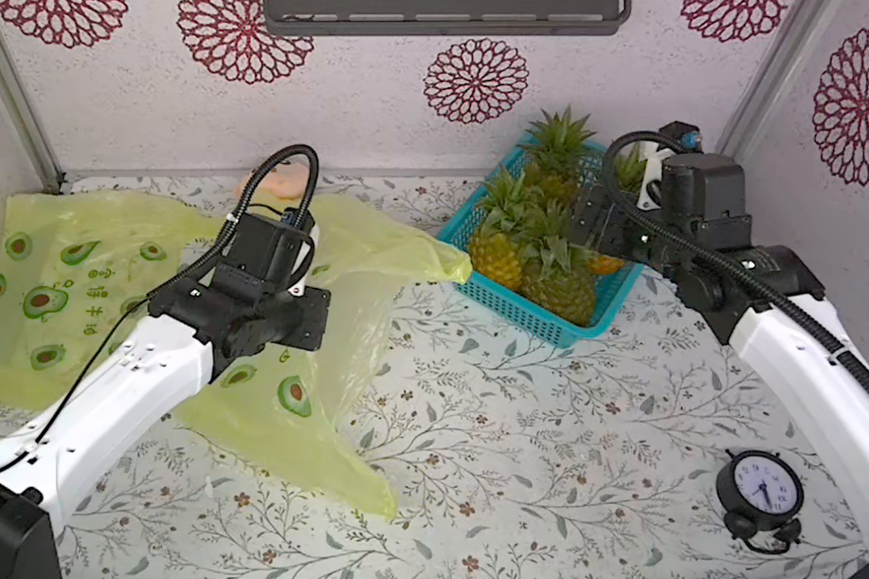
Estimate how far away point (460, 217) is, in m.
1.05
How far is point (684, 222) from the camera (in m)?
0.60
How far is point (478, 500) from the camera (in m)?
0.88
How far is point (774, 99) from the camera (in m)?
1.13
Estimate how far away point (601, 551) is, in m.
0.84
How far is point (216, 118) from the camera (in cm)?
118.8
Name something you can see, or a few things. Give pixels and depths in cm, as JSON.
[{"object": "small black alarm clock", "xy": [756, 493], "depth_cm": 85.8}]
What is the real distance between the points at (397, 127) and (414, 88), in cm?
9.1
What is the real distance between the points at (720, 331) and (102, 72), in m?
0.95
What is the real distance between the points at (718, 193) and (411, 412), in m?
0.51
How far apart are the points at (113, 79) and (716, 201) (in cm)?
90.4
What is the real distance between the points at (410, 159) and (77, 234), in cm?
57.9
